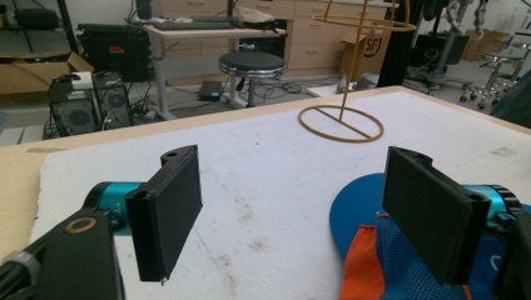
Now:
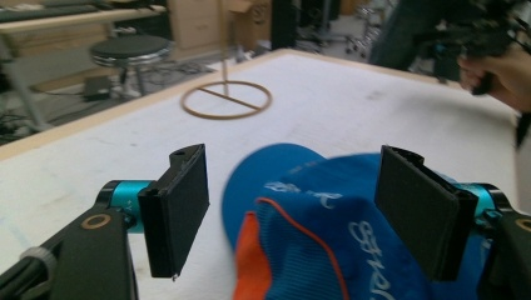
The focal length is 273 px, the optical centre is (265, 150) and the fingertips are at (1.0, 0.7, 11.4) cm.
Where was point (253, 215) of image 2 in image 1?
[370, 228]
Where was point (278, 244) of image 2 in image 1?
[400, 257]
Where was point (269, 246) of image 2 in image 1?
[389, 258]
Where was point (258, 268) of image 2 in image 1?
[373, 274]
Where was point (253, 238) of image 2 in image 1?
[369, 248]
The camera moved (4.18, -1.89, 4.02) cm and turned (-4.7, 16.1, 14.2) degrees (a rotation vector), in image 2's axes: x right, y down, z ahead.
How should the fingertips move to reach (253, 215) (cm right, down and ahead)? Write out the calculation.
In image 1: (370, 228)
Lens distortion: small
Without the rotation = (370, 228) rotated by (4.7, -16.1, -14.2) degrees = (300, 183)
Shift in x = 300 - 253 = 47 px
Pixels from centre = 300 - 265 = 35 px
Depth = (focal length · move right - pixels from centre · move ahead) / shift = (273 · 4.18 - 35 · 4.02) / 47 = (1141.14 - 140.7) / 47 = 1000.44 / 47 = 21.3 cm
Right of the camera = (x - centre x) · depth / focal length = (253 - 265) · 21.3 / 273 = -0.9 cm
Down from the camera = (y - centre y) · depth / focal length = (215 - 150) · 21.3 / 273 = 5.1 cm
From the fingertips = (right, down, depth) - fingertips = (-0.9, 5.1, 21.3) - (1.0, 0.7, 11.4) = (-1.9, 4.4, 9.9) cm
Would closing now pinch that exact spot? no
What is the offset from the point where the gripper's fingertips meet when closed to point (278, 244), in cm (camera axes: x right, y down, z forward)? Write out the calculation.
In image 1: (400, 257)
Lens distortion: small
Without the rotation = (400, 257) rotated by (4.7, -16.1, -14.2) degrees = (329, 200)
Shift in x = 329 - 278 = 51 px
Pixels from centre = 329 - 265 = 64 px
Depth = (focal length · move right - pixels from centre · move ahead) / shift = (273 · 4.18 - 64 · 4.02) / 51 = (1141.14 - 257.28) / 51 = 883.86 / 51 = 17.3 cm
Right of the camera = (x - centre x) · depth / focal length = (278 - 265) · 17.3 / 273 = 0.8 cm
Down from the camera = (y - centre y) · depth / focal length = (244 - 150) · 17.3 / 273 = 6.0 cm
From the fingertips = (right, down, depth) - fingertips = (0.8, 6.0, 17.3) - (1.0, 0.7, 11.4) = (-0.2, 5.3, 5.9) cm
Would closing now pinch that exact spot? no
